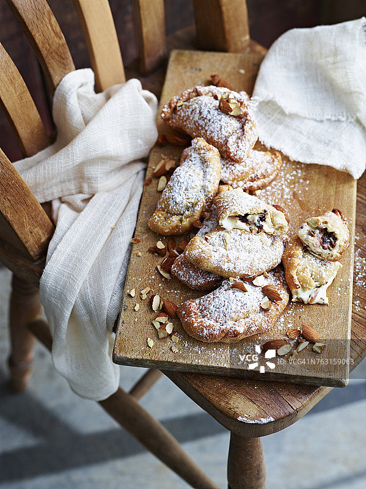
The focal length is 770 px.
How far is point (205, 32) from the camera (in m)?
1.02
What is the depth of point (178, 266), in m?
0.78
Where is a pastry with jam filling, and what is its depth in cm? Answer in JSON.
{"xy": [248, 214], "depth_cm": 77.3}
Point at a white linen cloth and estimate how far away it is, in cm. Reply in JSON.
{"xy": [90, 218], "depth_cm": 84.2}
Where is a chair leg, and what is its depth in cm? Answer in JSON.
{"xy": [21, 332], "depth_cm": 112.9}
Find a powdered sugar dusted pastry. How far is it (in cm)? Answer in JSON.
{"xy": [232, 311], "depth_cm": 73.8}
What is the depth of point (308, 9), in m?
1.52
